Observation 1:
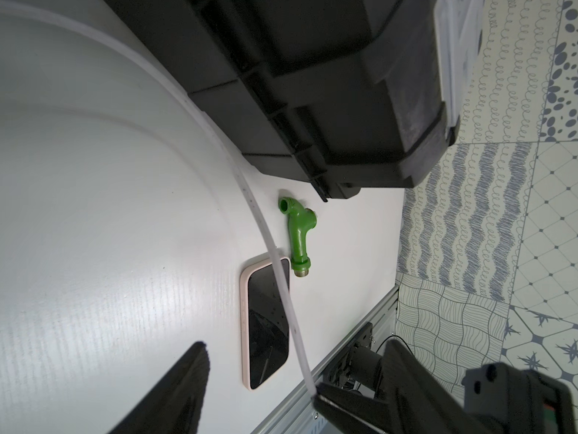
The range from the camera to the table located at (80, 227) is 17 cm.
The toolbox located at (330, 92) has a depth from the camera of 13 cm.
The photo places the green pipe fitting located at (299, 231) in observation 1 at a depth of 32 cm.
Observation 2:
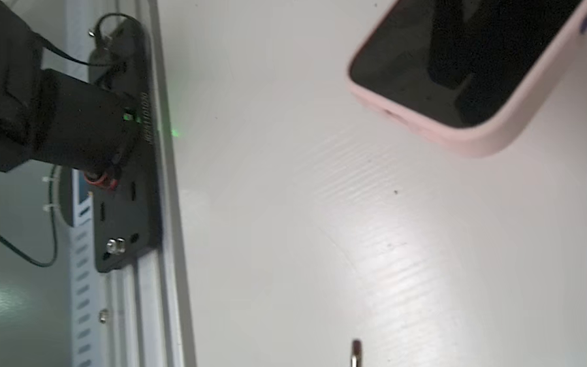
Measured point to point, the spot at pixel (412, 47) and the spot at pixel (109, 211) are 30 cm apart.
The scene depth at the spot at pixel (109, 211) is 36 cm.
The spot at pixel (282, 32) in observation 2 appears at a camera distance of 29 cm.
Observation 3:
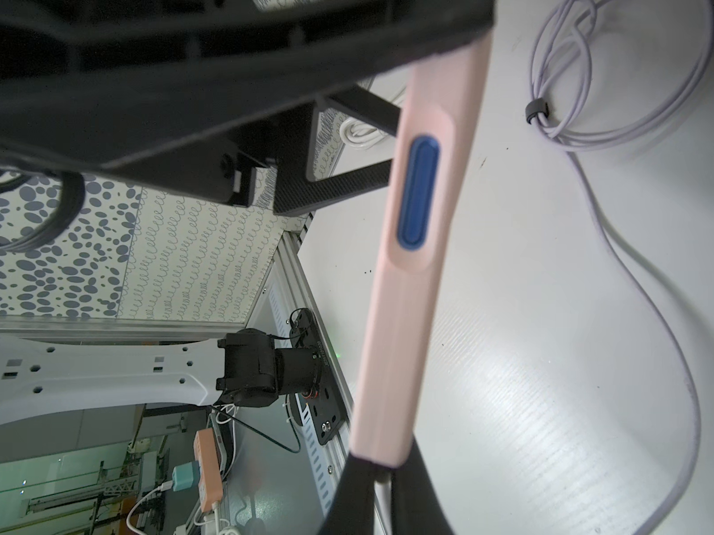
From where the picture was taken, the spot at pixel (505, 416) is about 24 cm away.
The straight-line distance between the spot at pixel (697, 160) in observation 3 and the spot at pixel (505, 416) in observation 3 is 21 cm.
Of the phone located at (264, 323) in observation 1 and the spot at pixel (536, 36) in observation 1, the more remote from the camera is the spot at pixel (536, 36) in observation 1.
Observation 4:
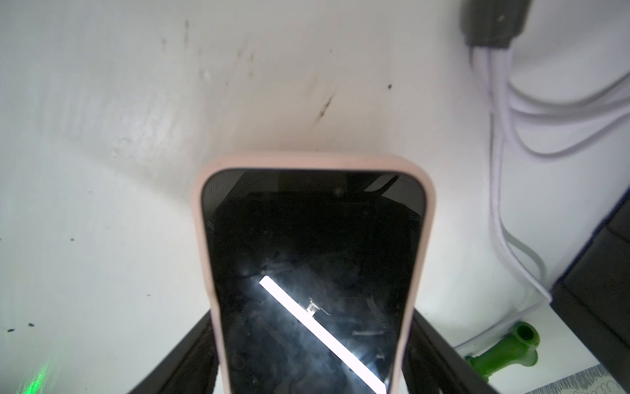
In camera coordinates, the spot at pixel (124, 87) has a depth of 7 cm.
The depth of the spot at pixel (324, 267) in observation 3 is 52 cm.
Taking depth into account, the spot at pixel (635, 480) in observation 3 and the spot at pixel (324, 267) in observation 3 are 43 cm apart.
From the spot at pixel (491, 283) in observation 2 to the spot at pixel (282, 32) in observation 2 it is 20 cm.
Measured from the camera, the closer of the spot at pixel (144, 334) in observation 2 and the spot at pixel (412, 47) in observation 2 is the spot at pixel (412, 47) in observation 2.
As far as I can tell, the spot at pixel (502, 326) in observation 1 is 59 cm from the camera.
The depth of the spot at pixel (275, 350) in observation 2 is 25 cm.
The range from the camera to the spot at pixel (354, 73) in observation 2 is 15 cm.
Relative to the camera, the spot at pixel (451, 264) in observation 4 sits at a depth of 15 cm.
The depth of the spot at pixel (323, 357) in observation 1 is 44 cm.
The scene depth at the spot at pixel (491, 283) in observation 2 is 18 cm.
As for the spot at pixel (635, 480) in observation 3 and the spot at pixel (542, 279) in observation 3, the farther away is the spot at pixel (542, 279) in observation 3.
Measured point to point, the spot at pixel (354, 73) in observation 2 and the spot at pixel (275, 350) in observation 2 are 16 cm apart.
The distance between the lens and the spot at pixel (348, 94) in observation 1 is 13 cm.
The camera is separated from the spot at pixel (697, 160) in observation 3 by 16 cm.
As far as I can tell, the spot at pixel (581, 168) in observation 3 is 22 cm from the camera.
